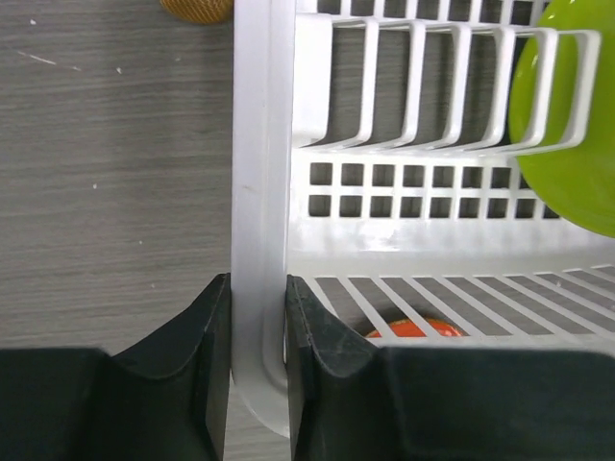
Query: Which half of the picture (left or right) would you mask so that the part of the dish rack @ 411,226 disappears?
Result: right
Query: A vertical line starts at the photo's centre and slides sideways. To reach a side edge without ever crossing the dish rack @ 411,226, which way should it slide, left or right?
Result: left
Query: Suppose a toy car drives from the plate @ 601,181 straight to the photo's right side. Does it have to cross the middle of the photo?
Result: no
